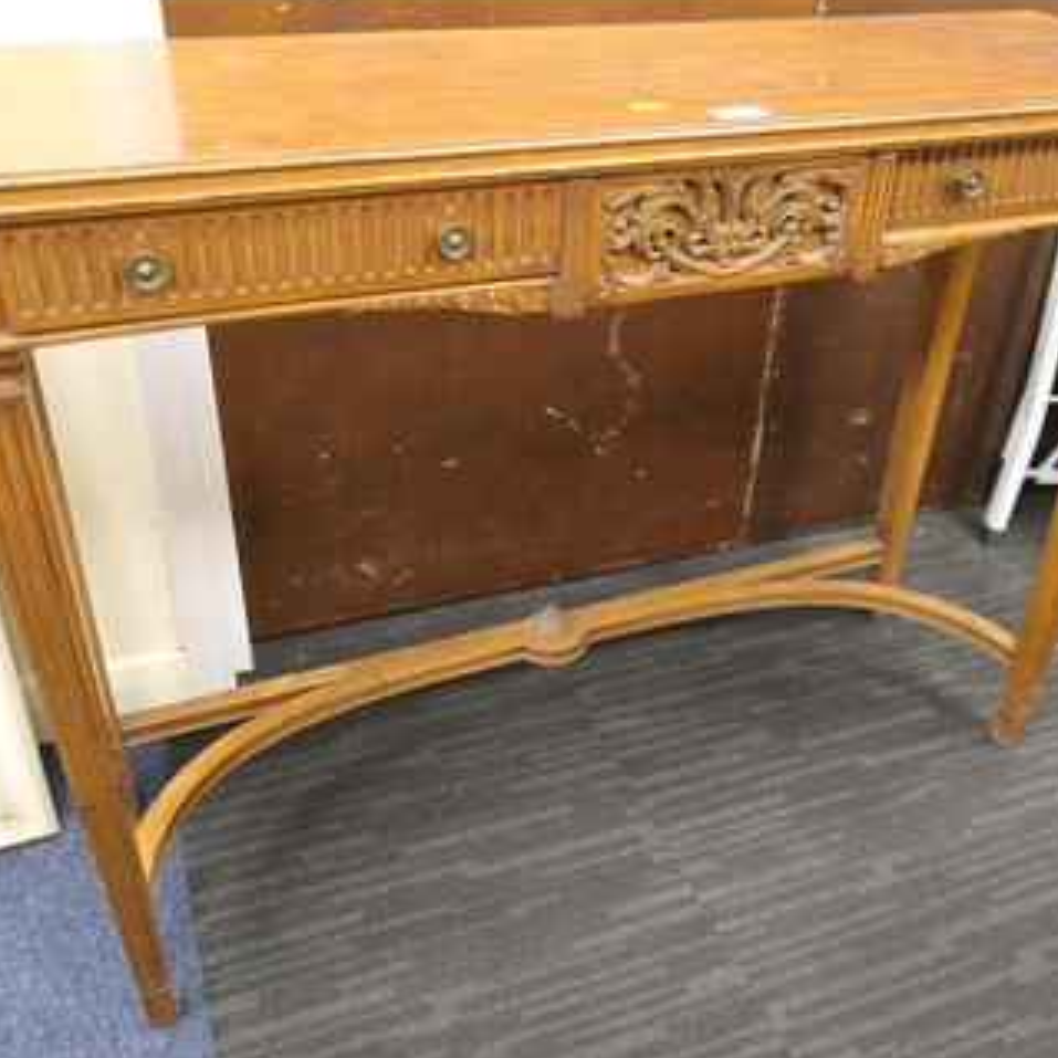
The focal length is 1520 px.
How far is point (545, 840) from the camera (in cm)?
170.8
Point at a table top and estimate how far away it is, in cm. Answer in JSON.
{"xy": [462, 107], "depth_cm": 123.0}
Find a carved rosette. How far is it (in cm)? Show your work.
Position in the image: (724, 227)
Opposite edges: (605, 240), (850, 213)
Apparent size = sqrt((850 - 605)**2 + (240 - 213)**2) = 246 px
Actual size ~ 20.9 cm
Distance from the camera = focal length * actual size / apparent size = 1520 * 20.9 / 246 = 129.1 cm
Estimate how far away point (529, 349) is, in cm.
190.7
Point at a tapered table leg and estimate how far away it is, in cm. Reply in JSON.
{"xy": [54, 635], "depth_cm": 123.9}
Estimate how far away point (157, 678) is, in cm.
183.9
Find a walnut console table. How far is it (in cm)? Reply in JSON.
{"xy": [502, 240], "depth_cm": 121.1}
